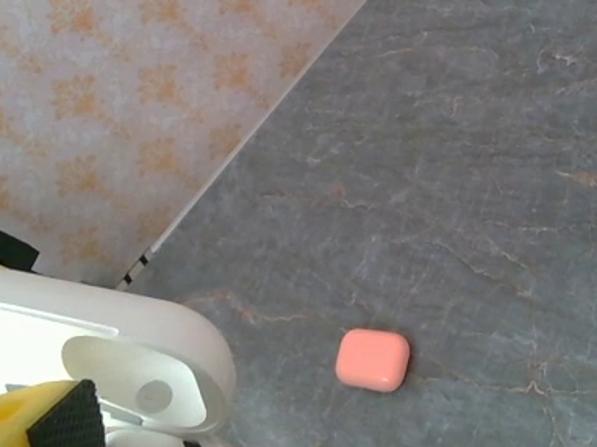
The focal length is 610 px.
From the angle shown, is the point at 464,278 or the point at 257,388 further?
the point at 257,388

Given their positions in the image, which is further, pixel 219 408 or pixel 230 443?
pixel 230 443

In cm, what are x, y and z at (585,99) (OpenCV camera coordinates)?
(23.7, -10.3, 48.0)

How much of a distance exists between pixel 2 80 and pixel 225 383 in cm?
64.8

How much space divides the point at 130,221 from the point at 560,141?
0.54 m

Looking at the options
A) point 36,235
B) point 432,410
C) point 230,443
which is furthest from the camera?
point 36,235

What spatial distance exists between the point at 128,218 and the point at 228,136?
0.16 metres

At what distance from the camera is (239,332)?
1.955 feet

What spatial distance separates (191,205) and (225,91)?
0.504ft

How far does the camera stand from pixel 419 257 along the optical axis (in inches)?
20.07

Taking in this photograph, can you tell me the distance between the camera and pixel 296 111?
27.82 inches

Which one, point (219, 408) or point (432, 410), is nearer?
point (219, 408)

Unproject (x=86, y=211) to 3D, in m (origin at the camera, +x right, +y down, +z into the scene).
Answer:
(-0.255, -0.015, 0.765)

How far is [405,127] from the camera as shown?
59.1 cm

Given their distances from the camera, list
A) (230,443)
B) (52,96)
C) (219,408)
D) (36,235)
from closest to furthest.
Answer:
(219,408)
(230,443)
(52,96)
(36,235)

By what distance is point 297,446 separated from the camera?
0.50 meters

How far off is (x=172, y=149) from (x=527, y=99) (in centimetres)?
44.9

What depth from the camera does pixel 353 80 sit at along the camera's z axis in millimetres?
671

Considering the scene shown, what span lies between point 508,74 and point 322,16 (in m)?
0.34

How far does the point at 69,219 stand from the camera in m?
0.76

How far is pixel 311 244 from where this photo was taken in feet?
1.95

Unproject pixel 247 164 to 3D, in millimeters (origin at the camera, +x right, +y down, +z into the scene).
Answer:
(-58, -69, 715)

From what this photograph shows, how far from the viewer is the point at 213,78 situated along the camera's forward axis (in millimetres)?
769
